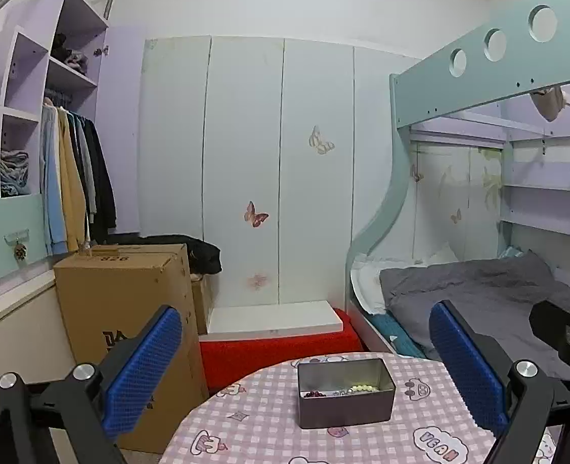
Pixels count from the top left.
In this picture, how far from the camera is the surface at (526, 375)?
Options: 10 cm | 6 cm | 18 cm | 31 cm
6 cm
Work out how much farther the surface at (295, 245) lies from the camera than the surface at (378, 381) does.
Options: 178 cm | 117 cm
117 cm
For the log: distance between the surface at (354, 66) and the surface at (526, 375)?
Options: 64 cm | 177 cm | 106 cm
177 cm
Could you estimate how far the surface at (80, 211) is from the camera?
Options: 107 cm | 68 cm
107 cm
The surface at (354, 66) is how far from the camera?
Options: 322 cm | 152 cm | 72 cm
152 cm
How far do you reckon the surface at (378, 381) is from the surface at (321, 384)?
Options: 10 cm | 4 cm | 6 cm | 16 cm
10 cm
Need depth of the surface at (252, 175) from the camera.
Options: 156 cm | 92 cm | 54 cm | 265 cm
156 cm
